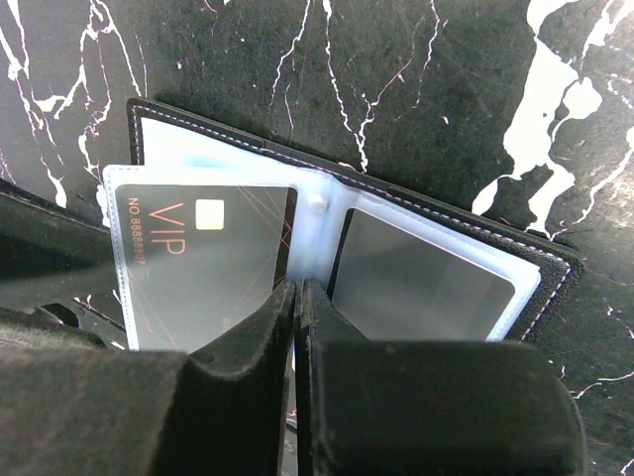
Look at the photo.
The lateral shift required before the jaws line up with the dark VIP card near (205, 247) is 0.029 metres left.
